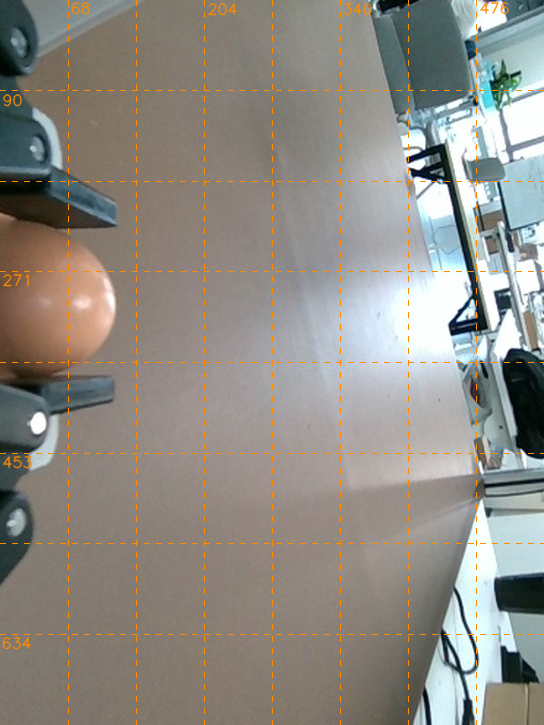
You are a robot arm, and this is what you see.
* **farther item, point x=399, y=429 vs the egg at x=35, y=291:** Point x=399, y=429.
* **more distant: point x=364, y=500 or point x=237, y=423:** Point x=364, y=500.
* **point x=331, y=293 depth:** 65.4 cm.
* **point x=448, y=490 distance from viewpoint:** 98.6 cm.
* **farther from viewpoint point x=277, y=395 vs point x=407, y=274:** Point x=407, y=274.
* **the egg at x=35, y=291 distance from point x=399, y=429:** 70.2 cm.
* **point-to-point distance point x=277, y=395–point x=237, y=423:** 7.2 cm.
